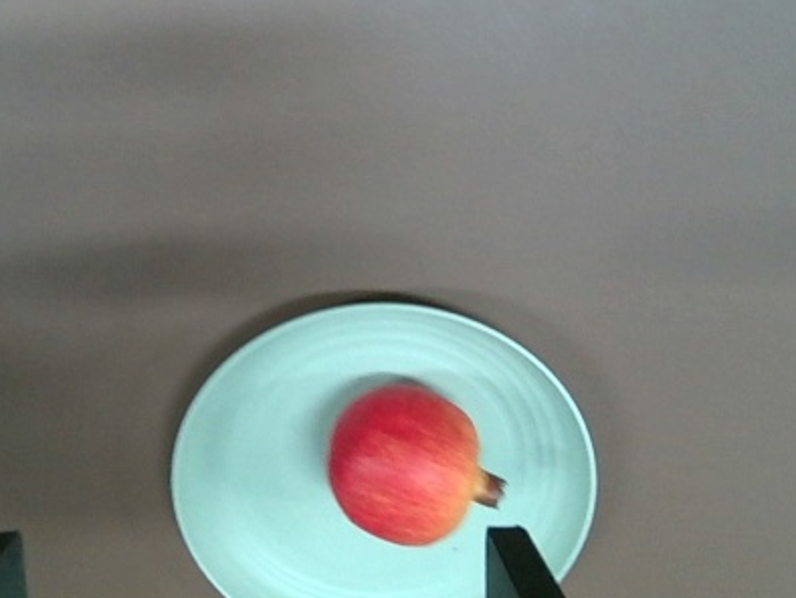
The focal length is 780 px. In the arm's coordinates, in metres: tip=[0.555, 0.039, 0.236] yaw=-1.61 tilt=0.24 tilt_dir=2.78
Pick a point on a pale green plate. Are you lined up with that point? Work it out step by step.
Pale green plate: at (265, 548)
Where the gripper would land: (318, 216)
Gap right in the picture ≈ -0.030 m
Gap up in the picture ≈ -0.197 m
Picture right, in the arm's axes = (cos(yaw), sin(yaw)) = (cos(-1.61), sin(-1.61)) = (-0.039, -0.999)
Picture up, in the arm's axes = (-sin(yaw), cos(yaw)) = (0.999, -0.039)
Move = gap right × picture right + gap up × picture up = -0.030 × (-0.039, -0.999) + (-0.197) × (0.999, -0.039) = (-0.196, 0.038) m
Goal = tip + move = (0.555, 0.039) + (-0.196, 0.038) = (0.359, 0.077) m
Length of the move = √((-0.196)² + 0.038²) = 0.200 m
Lined up (within 0.02 m)? 0.200 ≥ 0.02, so no
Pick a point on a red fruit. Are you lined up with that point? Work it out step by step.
Red fruit: at (405, 465)
Where the gripper would land: (318, 216)
Gap right in the picture ≈ 0.044 m
Gap up in the picture ≈ -0.099 m
Picture right, in the arm's axes = (cos(yaw), sin(yaw)) = (cos(-1.61), sin(-1.61)) = (-0.039, -0.999)
Picture up, in the arm's axes = (-sin(yaw), cos(yaw)) = (0.999, -0.039)
Move = gap right × picture right + gap up × picture up = 0.044 × (-0.039, -0.999) + (-0.099) × (0.999, -0.039) = (-0.101, -0.040) m
Goal = tip + move = (0.555, 0.039) + (-0.101, -0.040) = (0.454, -0.001) m
Length of the move = √((-0.101)² + (-0.040)²) = 0.109 m
Lined up (within 0.02 m)? 0.109 ≥ 0.02, so no
